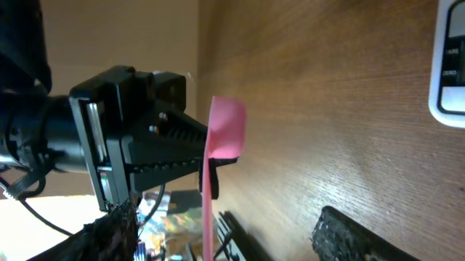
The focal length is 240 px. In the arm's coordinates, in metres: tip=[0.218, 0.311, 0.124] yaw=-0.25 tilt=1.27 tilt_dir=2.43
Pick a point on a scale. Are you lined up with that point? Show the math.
Scale: at (447, 68)
Where the gripper would land if it went straight down: (446, 191)
Error right in the image ≈ 0.011 m
Error up in the image ≈ 0.069 m
Image right, in the arm's axes = (cos(yaw), sin(yaw)) = (cos(-0.25), sin(-0.25)) = (0.969, -0.247)
Image up, in the arm's axes = (-sin(yaw), cos(yaw)) = (0.247, 0.969)
Move = error right · image right + error up · image up = 0.011 · (0.969, -0.247) + 0.069 · (0.247, 0.969) = (0.028, 0.064) m
Goal = tip + move = (0.218, 0.311) + (0.028, 0.064) = (0.246, 0.375) m
Length of the move = √(0.028² + 0.064²) = 0.070 m
Lined up (within 0.02 m)? 0.070 ≥ 0.02, so no
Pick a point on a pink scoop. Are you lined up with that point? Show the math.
Pink scoop: at (227, 119)
Where the gripper would land if it went straight down: (446, 191)
Error right in the image ≈ -0.058 m
Error up in the image ≈ 0.043 m
Image right, in the arm's axes = (cos(yaw), sin(yaw)) = (cos(-0.25), sin(-0.25)) = (0.969, -0.247)
Image up, in the arm's axes = (-sin(yaw), cos(yaw)) = (0.247, 0.969)
Move = error right · image right + error up · image up = -0.058 · (0.969, -0.247) + 0.043 · (0.247, 0.969) = (-0.046, 0.056) m
Goal = tip + move = (0.218, 0.311) + (-0.046, 0.056) = (0.172, 0.367) m
Length of the move = √((-0.046)² + 0.056²) = 0.072 m
Lined up (within 0.02 m)? 0.072 ≥ 0.02, so no
